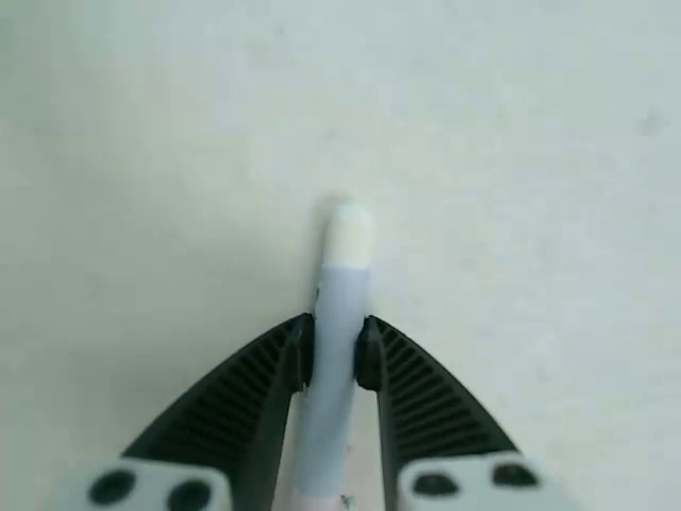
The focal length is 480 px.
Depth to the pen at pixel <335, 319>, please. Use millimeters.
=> 128 millimeters
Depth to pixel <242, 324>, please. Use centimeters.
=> 12.9 centimeters
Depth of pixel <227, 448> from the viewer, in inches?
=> 3.3 inches
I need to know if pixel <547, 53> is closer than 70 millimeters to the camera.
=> no
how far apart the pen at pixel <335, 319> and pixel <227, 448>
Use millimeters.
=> 50 millimeters
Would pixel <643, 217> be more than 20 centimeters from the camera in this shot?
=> no
